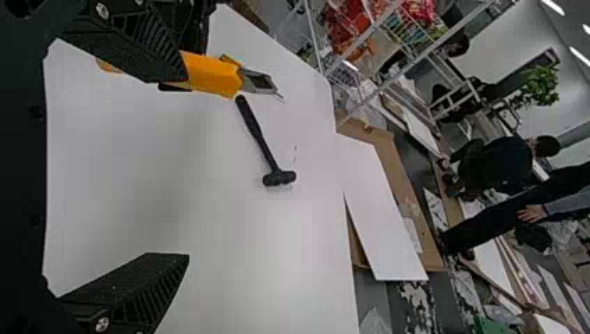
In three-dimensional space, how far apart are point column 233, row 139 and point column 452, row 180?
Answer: Somewhere around 135.2 in.
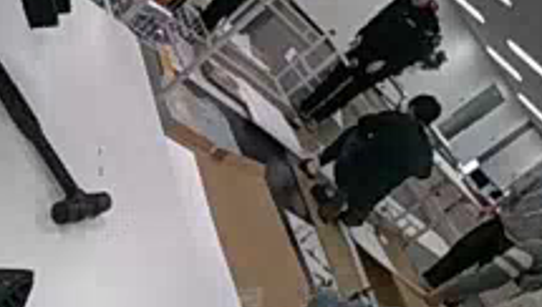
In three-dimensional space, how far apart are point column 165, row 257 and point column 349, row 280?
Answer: Somewhere around 109.5 in.
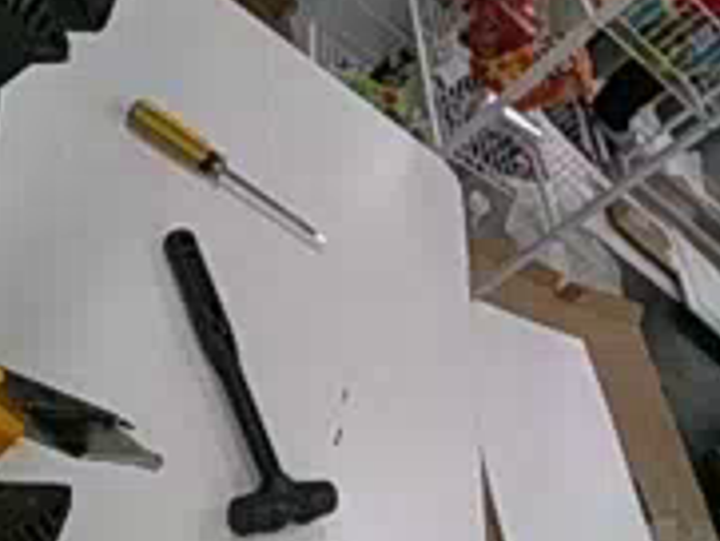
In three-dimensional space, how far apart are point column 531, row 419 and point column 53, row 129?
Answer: Somewhere around 67.6 in.
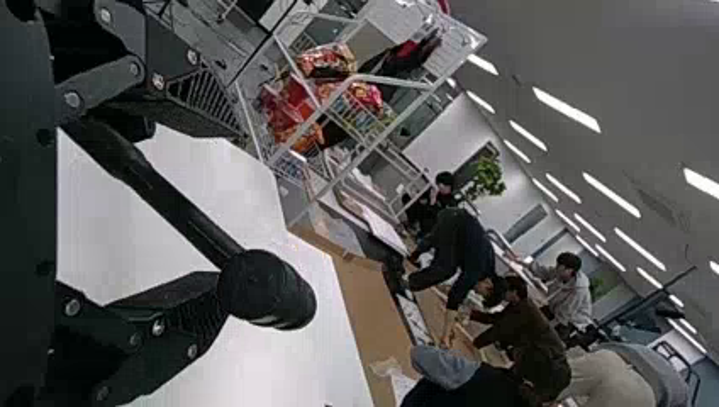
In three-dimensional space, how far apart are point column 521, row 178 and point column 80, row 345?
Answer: Somewhere around 311.6 in.
